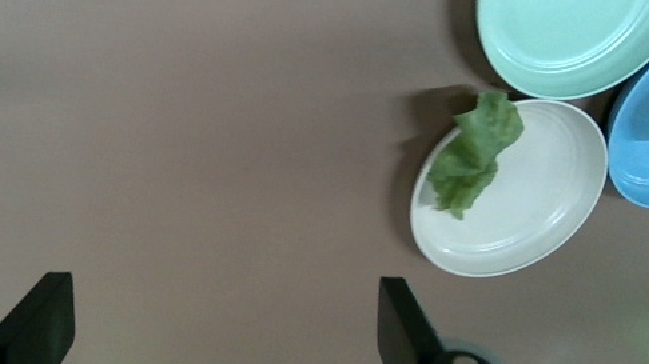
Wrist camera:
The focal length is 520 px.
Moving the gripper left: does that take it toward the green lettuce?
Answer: No
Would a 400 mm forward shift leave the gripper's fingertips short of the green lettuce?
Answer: No
